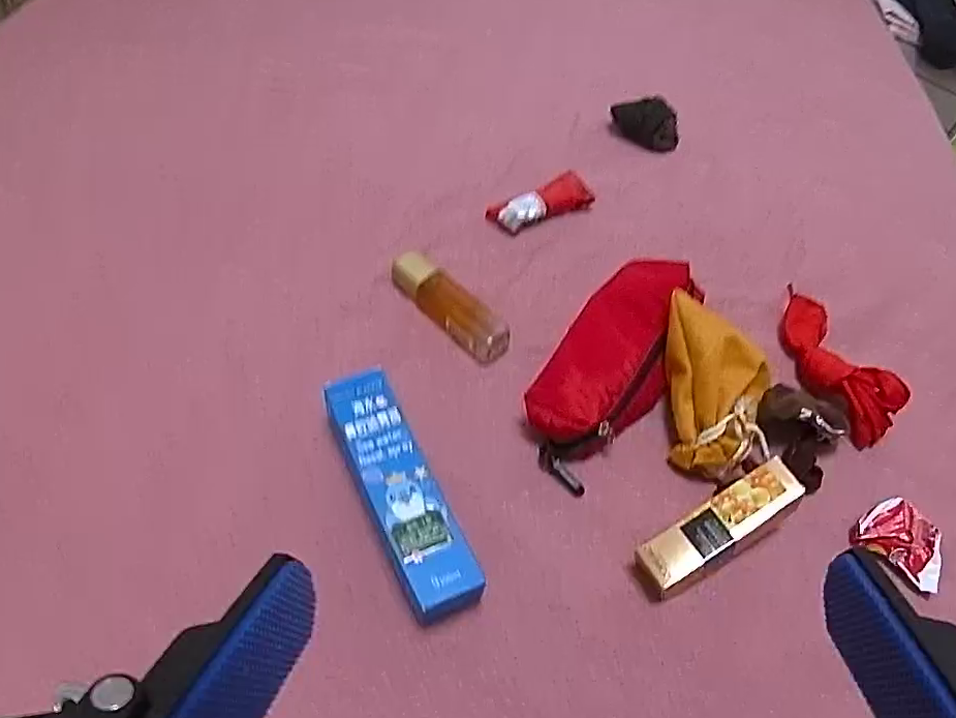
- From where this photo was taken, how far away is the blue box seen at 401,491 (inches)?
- about 15 in
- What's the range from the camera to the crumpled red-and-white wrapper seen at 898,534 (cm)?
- about 45 cm
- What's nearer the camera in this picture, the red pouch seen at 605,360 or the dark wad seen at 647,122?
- the red pouch
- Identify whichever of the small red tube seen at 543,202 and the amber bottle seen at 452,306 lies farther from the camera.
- the small red tube
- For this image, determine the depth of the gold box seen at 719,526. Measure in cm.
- about 42 cm
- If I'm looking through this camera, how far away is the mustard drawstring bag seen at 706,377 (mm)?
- about 472 mm
